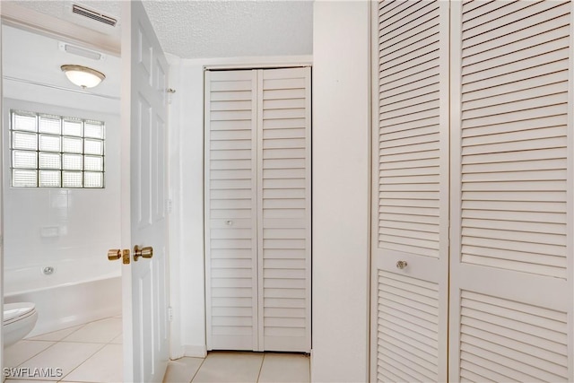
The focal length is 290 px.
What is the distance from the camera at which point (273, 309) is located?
2.05 meters

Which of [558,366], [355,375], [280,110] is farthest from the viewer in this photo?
[280,110]

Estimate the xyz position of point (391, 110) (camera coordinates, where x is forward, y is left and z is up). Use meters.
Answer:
(1.19, -0.43, 0.33)

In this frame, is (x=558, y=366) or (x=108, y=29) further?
(x=108, y=29)

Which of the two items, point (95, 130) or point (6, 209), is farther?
point (95, 130)

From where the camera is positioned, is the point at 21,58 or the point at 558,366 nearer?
the point at 558,366

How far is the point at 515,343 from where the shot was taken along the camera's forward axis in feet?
2.90

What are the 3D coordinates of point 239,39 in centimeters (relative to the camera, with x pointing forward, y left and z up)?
(180, 29, 94)

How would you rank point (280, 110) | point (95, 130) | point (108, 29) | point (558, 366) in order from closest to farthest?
point (558, 366) < point (108, 29) < point (280, 110) < point (95, 130)

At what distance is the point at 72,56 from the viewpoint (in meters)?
2.15

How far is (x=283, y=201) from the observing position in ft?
6.69

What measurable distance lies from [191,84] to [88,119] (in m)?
2.08

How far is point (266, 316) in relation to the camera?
205cm

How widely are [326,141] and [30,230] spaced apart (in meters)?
3.26

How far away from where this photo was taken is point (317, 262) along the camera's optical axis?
1379 mm

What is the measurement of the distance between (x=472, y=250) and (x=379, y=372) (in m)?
0.68

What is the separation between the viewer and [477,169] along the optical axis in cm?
96

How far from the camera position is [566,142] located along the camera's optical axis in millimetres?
802

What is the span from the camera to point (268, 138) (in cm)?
203

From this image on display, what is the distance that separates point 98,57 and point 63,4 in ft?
2.56

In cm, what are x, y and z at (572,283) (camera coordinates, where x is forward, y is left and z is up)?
(78, -77, -25)

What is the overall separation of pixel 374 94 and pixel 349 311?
0.96m

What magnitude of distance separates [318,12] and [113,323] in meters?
2.82
